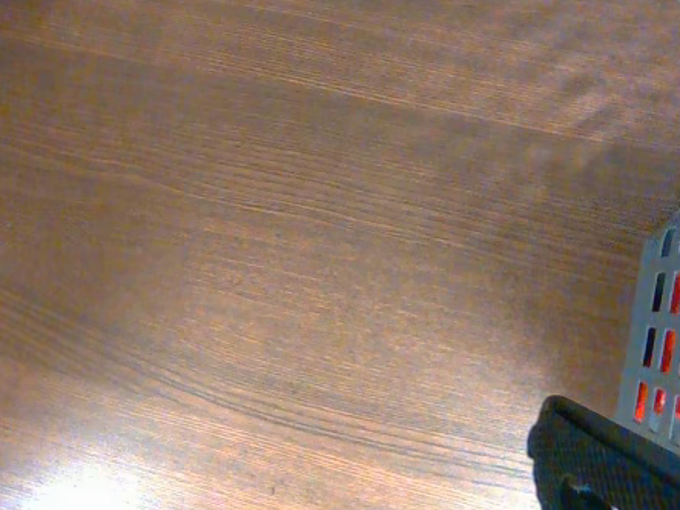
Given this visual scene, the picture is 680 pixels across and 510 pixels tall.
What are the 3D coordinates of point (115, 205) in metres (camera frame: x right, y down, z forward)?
(-0.192, -0.043, 0.406)

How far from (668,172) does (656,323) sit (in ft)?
0.398

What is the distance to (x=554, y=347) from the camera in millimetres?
390

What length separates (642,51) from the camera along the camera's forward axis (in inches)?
15.85

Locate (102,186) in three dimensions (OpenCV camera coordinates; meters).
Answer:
(-0.205, -0.059, 0.408)

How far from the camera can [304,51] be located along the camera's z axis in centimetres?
41.1

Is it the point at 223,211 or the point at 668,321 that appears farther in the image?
the point at 223,211

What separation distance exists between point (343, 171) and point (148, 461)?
0.934ft

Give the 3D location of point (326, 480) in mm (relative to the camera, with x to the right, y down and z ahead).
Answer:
(-12, 175, 388)

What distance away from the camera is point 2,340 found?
40.1 cm

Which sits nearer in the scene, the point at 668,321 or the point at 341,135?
the point at 668,321

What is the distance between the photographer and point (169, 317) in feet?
1.309

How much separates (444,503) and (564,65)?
34.7 centimetres

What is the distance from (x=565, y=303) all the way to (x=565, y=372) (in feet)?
0.168

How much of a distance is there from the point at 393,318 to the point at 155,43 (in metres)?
0.308

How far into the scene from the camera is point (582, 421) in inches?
3.41

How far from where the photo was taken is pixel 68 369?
398 millimetres

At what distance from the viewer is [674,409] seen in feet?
0.998

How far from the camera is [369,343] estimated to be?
0.394 meters

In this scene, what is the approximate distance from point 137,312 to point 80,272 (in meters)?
0.062
